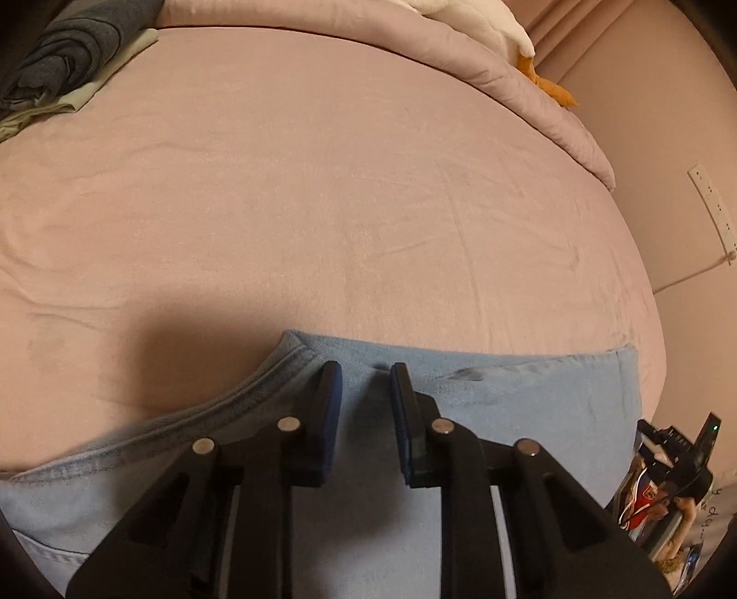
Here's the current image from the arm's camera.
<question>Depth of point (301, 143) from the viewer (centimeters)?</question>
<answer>16 centimeters</answer>
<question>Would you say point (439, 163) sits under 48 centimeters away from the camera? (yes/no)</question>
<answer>Yes</answer>
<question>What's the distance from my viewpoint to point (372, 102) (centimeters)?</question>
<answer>22 centimeters</answer>
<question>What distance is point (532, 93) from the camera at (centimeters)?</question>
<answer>39 centimeters</answer>
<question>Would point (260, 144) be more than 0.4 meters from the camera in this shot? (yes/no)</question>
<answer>No</answer>
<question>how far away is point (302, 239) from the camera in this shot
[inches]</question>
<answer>5 inches</answer>
